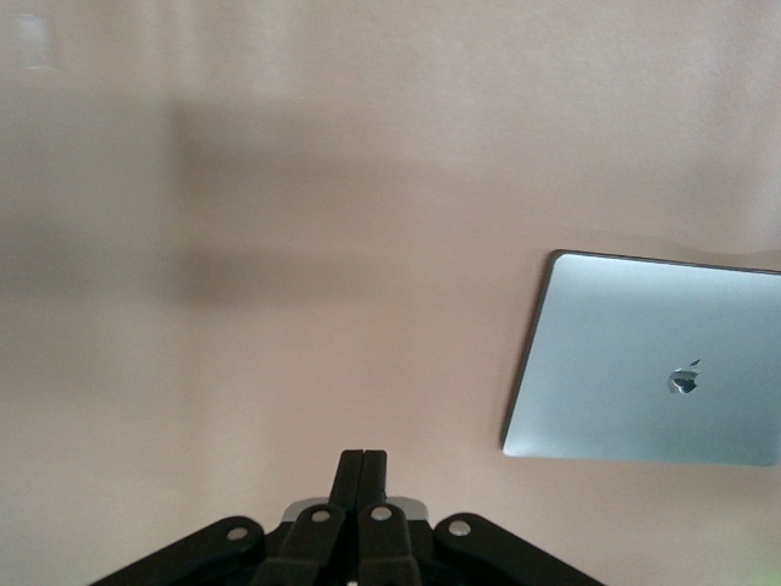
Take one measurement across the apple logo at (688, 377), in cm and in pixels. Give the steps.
Real size: about 3.1 cm
Opposite edges: (668, 387), (699, 373)
Size in the image = sqrt((699 - 668)^2 + (387 - 373)^2) = 34 px
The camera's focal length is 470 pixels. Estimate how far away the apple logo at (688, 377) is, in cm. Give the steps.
Depth = focal length * real size / size in the image = 470 * 3.1 / 34 = 42.9 cm
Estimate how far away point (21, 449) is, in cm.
42.9
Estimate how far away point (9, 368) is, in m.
0.394
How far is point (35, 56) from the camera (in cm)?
30.2
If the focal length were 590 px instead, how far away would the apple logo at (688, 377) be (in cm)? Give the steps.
Depth = focal length * real size / size in the image = 590 * 3.1 / 34 = 53.8 cm
